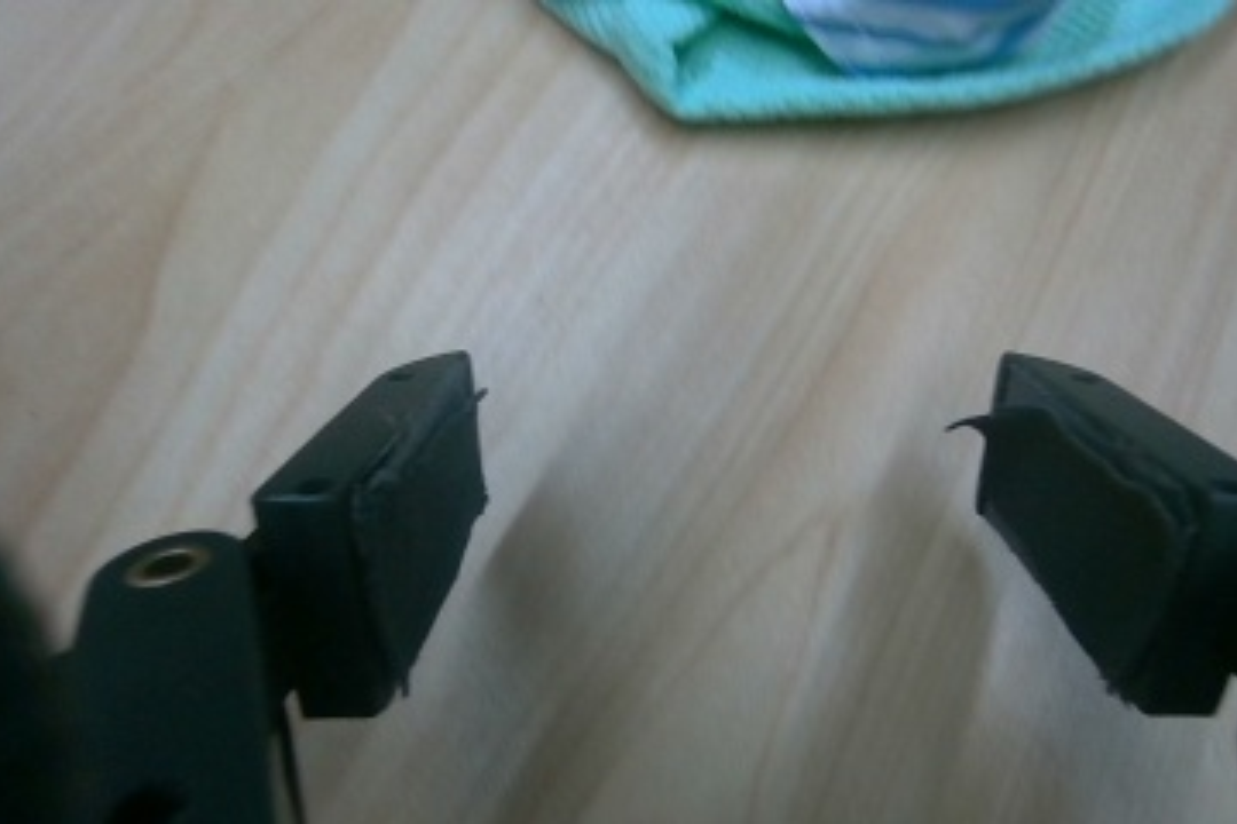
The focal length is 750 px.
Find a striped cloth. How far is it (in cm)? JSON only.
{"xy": [946, 42], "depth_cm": 13.7}
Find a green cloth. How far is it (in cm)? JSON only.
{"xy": [723, 60], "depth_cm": 14.1}
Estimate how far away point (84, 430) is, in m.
0.12
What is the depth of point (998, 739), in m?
0.10
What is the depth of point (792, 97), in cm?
13.7
